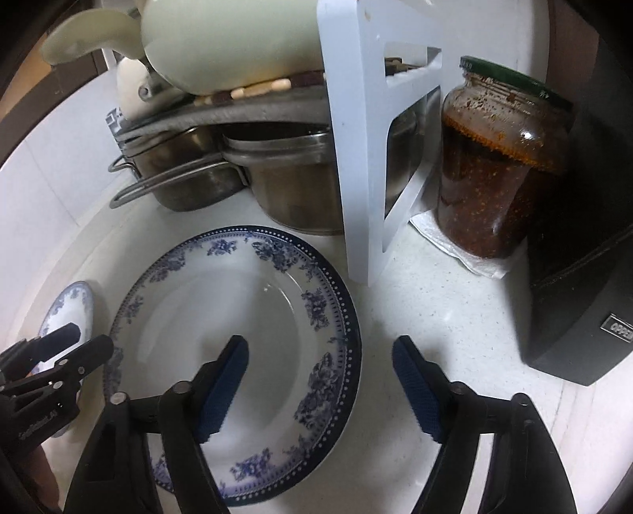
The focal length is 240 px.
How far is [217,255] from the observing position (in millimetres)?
193

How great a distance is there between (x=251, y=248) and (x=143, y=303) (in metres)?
0.113

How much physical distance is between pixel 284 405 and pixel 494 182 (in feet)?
0.586

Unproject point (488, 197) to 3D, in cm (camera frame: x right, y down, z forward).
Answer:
(10.5, -4.6, 12.1)

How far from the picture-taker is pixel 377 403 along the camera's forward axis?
0.119 m

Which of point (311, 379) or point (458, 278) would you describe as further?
point (458, 278)

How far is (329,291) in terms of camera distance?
5.93 inches

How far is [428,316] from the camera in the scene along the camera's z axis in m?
0.145

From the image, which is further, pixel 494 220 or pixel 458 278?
pixel 458 278

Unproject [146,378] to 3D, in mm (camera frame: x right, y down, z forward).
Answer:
(-134, 82, 139)

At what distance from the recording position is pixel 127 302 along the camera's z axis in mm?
171

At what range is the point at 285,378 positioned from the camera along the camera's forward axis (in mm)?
133

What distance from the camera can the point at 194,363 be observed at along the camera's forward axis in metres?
0.145

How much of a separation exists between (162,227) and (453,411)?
320mm

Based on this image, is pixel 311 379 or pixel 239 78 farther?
pixel 311 379

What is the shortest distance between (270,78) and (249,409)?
181mm

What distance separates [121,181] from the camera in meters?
0.273

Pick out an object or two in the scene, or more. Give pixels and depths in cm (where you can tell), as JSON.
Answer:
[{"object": "black appliance", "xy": [586, 297]}, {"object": "large plate", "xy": [277, 249], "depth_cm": 18.0}, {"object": "white rack", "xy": [368, 158], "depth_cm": 7.5}, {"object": "smaller plate", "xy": [75, 301]}]
